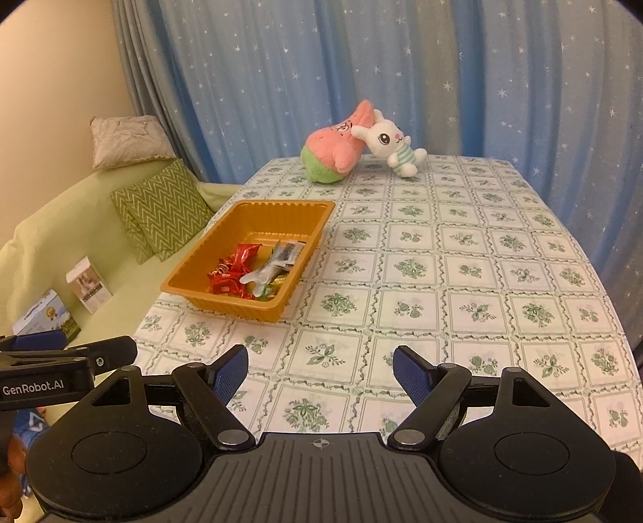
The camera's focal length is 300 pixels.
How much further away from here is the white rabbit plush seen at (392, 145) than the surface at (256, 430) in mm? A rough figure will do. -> About 361mm.
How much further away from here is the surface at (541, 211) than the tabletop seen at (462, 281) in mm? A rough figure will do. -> About 105mm.
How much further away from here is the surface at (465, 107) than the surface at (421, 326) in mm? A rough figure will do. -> About 379mm.
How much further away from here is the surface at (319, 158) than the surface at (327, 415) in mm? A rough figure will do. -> About 373mm.
